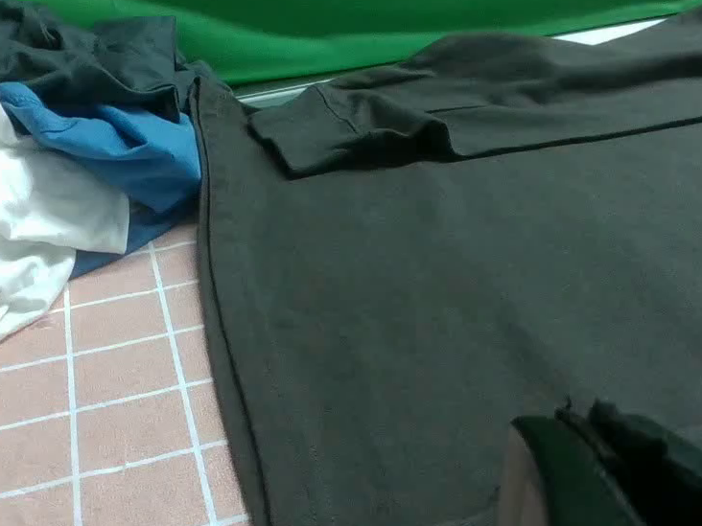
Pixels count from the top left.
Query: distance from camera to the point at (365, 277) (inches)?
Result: ~16.8 inches
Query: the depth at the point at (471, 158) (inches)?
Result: ~20.3 inches
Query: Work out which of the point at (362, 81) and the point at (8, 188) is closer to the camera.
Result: The point at (8, 188)
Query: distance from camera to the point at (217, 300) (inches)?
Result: ~16.4 inches
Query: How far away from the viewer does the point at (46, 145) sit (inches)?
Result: ~16.8 inches
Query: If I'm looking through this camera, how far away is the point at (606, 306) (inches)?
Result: ~15.7 inches
